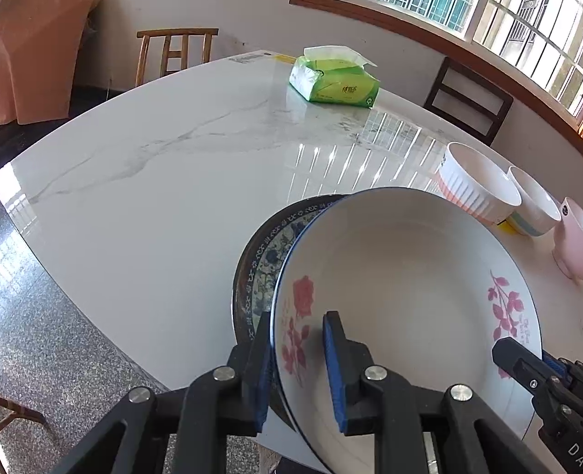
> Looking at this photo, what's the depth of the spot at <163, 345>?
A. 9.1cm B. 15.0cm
B.
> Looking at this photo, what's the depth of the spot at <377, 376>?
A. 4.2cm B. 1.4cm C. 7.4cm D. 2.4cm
C.
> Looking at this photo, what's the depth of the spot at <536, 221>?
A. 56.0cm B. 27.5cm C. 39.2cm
B.
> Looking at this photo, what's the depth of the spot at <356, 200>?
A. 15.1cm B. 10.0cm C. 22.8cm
A.
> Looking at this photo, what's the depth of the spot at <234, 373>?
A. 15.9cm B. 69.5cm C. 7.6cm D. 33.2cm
C.
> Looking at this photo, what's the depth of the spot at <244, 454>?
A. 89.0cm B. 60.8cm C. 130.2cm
B.
